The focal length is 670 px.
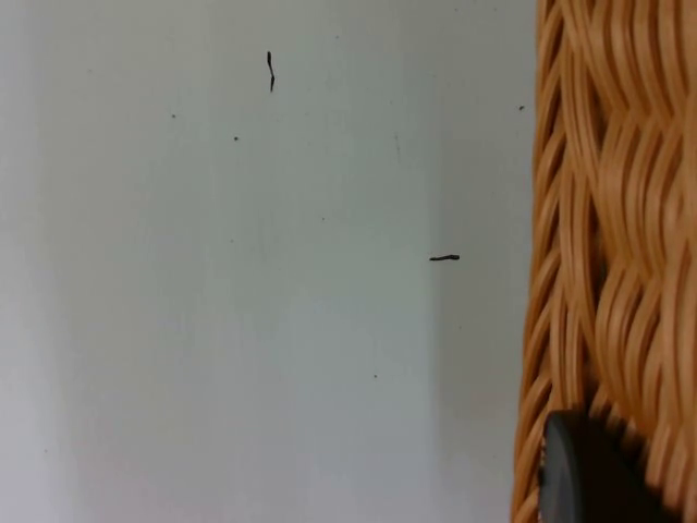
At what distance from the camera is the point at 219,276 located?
0.236 meters

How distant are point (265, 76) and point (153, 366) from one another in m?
0.108

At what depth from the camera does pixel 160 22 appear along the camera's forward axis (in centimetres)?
21.8

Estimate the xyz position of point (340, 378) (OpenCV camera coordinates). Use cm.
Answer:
(-0.5, 4.2, 26.4)

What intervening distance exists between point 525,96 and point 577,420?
0.196 metres

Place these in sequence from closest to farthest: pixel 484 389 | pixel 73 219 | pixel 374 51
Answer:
pixel 73 219 → pixel 374 51 → pixel 484 389

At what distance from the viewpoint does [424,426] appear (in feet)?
0.933

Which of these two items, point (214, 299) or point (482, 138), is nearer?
point (214, 299)

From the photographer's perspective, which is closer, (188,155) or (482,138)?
(188,155)

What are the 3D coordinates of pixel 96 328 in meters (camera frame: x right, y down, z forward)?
(-0.084, 0.018, 0.221)

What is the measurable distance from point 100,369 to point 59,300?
2.7 centimetres

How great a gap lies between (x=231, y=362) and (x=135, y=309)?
0.039 m

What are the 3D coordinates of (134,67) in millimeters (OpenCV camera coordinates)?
(-70, -66, 216)

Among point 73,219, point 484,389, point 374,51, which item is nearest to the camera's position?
point 73,219

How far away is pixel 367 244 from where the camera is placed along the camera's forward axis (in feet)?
0.856

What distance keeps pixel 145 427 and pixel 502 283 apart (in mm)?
157

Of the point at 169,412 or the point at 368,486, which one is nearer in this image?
the point at 169,412

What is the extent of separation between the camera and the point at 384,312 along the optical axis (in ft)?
0.881

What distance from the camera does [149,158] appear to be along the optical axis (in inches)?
8.71

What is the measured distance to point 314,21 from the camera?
0.788ft

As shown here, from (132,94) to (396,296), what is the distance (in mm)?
123

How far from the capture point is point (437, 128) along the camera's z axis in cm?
26.8

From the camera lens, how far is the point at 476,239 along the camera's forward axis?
0.925 ft
